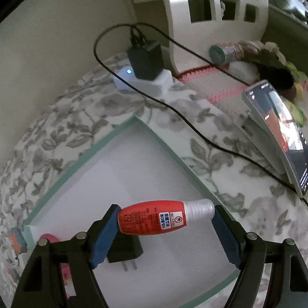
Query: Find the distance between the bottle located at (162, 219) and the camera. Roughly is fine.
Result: around 10 cm
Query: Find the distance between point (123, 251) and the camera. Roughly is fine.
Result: around 13 cm
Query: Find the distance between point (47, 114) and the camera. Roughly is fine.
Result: around 34 cm
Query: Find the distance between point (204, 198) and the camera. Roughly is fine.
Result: around 16 cm
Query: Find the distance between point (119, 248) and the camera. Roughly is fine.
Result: around 13 cm
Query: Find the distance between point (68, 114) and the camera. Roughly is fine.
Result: around 30 cm
